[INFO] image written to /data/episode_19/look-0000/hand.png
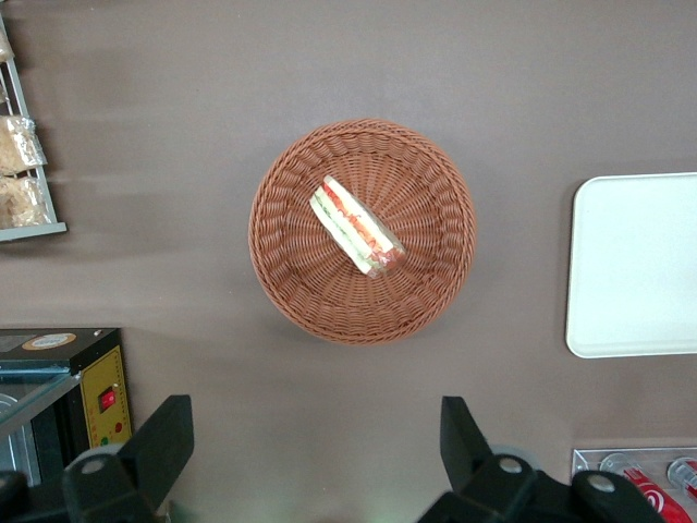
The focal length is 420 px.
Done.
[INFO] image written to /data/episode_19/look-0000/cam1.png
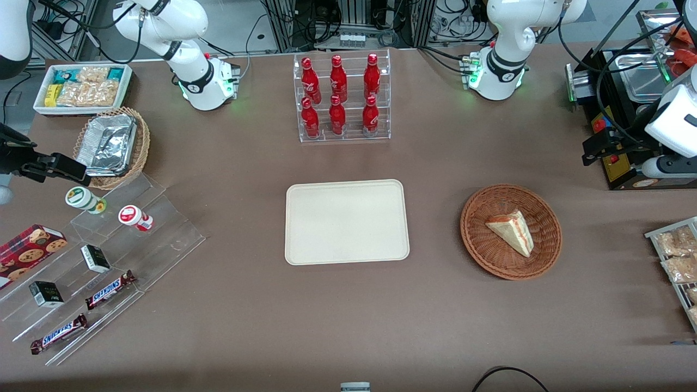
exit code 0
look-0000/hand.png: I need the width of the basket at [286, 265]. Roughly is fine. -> Roughly 0.29 metres
